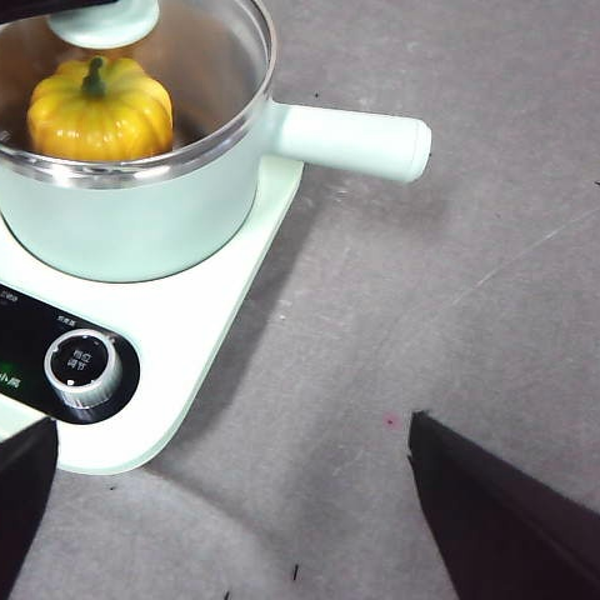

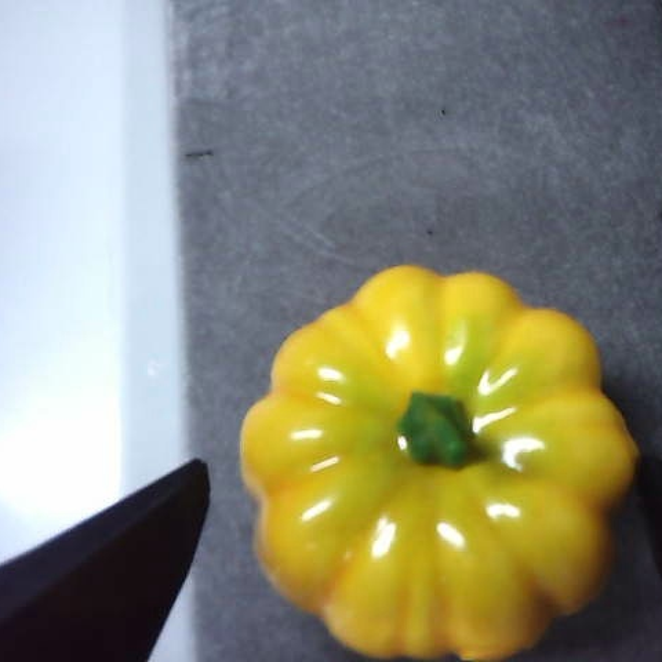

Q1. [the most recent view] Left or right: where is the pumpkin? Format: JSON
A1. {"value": "right"}

